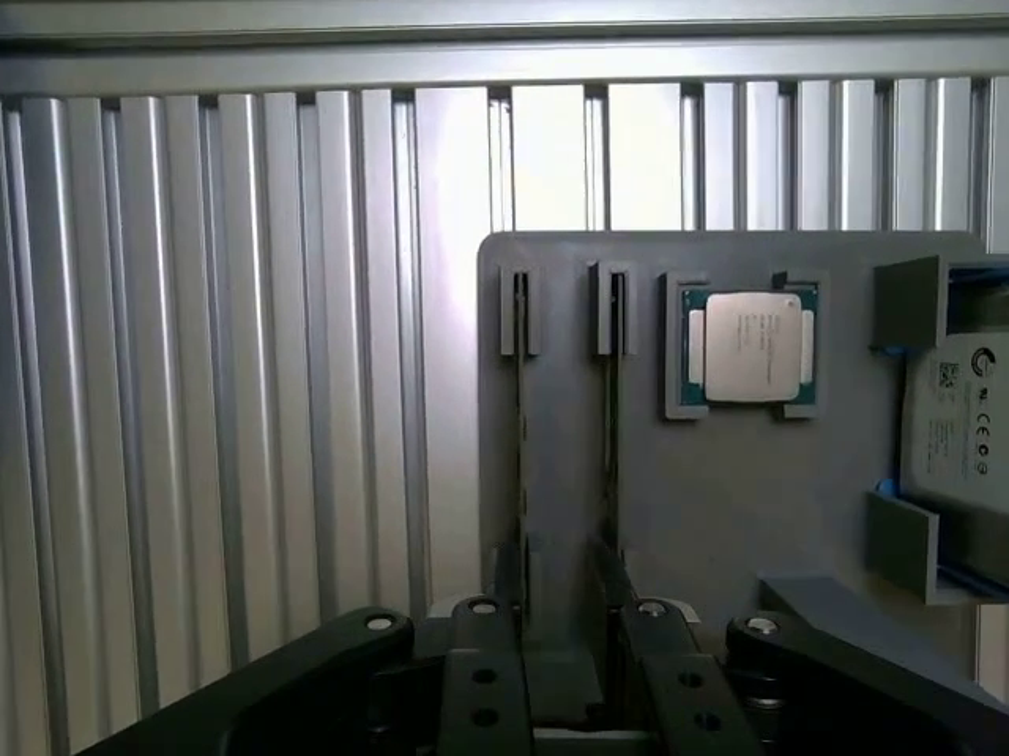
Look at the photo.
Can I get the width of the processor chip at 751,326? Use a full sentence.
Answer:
A grasp on the processor chip at 751,326 requires a jaw opening of about 38 millimetres.
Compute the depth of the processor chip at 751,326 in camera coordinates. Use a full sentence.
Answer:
From the viewpoint of this photo, the processor chip at 751,326 is 240 millimetres away.
